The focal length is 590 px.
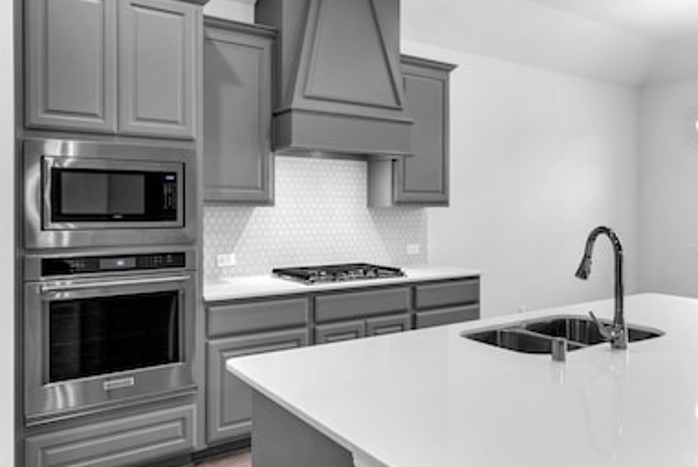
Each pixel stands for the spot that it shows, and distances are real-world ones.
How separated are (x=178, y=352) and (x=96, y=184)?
93 cm

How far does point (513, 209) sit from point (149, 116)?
3.63 m

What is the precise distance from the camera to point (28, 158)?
261cm

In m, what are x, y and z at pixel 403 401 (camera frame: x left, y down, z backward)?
(-0.13, 0.40, -1.44)

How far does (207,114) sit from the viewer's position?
11.1 feet

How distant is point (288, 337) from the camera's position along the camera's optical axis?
342cm

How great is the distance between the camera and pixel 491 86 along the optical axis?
5291 millimetres

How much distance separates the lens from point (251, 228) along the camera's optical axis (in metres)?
3.94

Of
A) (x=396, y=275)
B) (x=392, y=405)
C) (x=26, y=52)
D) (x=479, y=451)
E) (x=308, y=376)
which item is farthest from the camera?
(x=396, y=275)

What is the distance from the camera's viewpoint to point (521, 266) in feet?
18.3

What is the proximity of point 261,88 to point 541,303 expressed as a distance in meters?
3.64

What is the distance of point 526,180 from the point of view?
5.60 meters

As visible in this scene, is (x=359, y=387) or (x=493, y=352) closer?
(x=359, y=387)

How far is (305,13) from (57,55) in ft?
4.97

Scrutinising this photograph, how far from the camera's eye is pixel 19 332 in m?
2.63

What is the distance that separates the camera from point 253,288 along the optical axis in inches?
134

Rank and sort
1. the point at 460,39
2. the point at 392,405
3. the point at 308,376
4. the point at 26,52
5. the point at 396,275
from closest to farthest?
the point at 392,405 → the point at 308,376 → the point at 26,52 → the point at 396,275 → the point at 460,39

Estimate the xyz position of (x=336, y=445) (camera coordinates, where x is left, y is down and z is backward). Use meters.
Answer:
(0.03, 0.52, -1.50)

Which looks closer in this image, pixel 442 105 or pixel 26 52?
pixel 26 52

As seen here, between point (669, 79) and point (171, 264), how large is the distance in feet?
18.6

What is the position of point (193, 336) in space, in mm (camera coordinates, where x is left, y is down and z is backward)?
(787, 513, -3079)

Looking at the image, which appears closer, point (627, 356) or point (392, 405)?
point (392, 405)

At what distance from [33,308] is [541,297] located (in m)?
4.52
